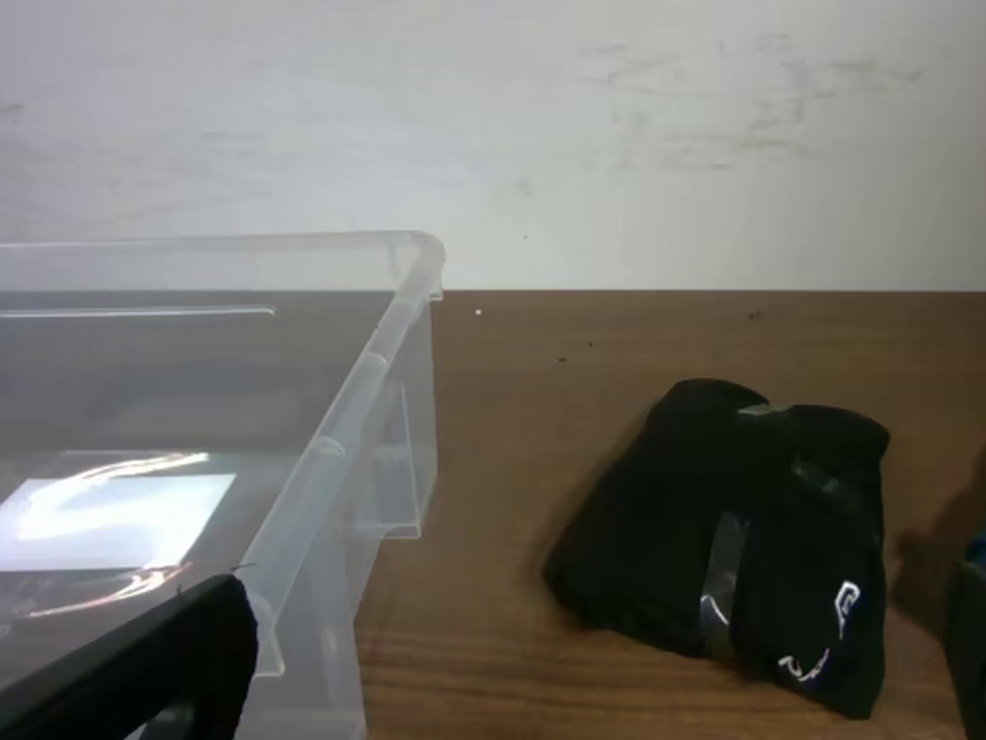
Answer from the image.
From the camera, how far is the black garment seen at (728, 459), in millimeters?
Roughly 315 mm
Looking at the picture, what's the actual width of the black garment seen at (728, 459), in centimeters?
Roughly 12.9 cm
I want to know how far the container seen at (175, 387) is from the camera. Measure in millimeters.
Roughly 391 mm
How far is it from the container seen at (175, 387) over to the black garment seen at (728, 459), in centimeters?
Roughly 31.8 cm
